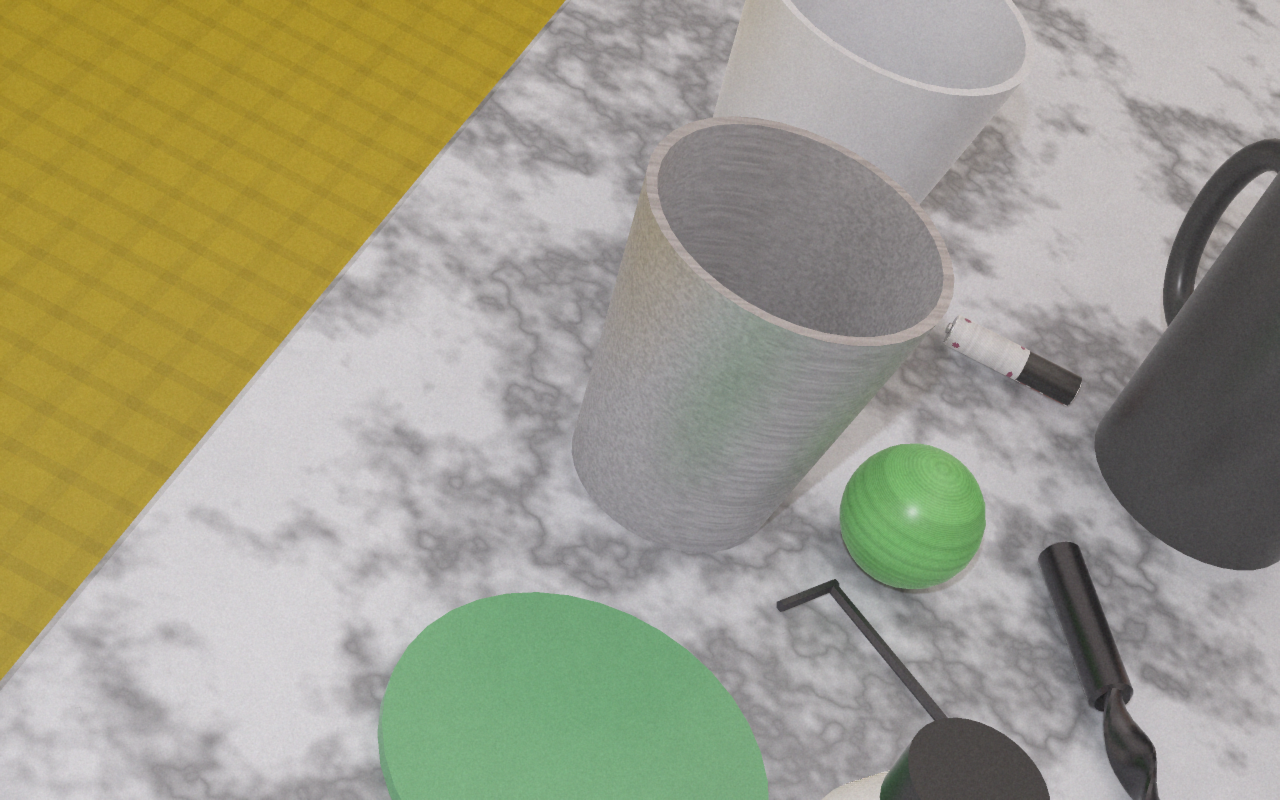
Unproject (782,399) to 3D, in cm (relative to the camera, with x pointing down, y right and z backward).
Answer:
(0.0, 3.5, -52.9)

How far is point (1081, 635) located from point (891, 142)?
0.498ft

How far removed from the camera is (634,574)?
569 millimetres

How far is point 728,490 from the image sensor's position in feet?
1.834

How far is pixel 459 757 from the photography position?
0.502 meters

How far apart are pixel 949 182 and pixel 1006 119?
0.190ft

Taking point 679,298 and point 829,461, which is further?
point 829,461

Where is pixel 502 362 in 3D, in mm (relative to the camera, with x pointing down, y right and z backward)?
(-11, -39, -608)

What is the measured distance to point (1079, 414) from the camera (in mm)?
686

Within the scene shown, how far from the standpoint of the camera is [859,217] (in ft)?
1.886

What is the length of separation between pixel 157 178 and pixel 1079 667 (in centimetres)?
141.8

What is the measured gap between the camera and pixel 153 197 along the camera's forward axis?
73.28 inches

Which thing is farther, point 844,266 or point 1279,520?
point 1279,520

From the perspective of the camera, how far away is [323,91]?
2047 millimetres

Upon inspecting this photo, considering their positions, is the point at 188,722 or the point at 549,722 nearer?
the point at 188,722

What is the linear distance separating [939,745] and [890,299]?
179mm

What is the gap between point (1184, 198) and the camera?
802mm
